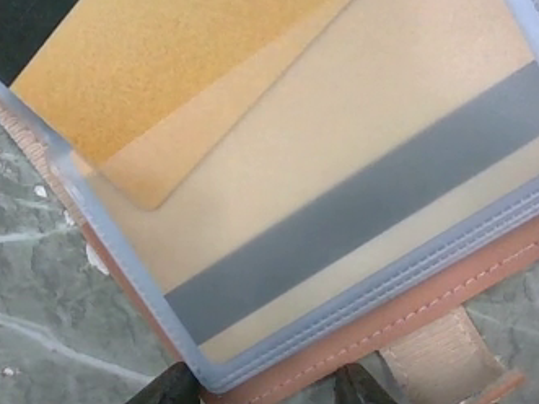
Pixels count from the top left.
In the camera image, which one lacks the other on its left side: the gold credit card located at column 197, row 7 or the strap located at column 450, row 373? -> the gold credit card
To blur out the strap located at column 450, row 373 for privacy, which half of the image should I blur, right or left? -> right
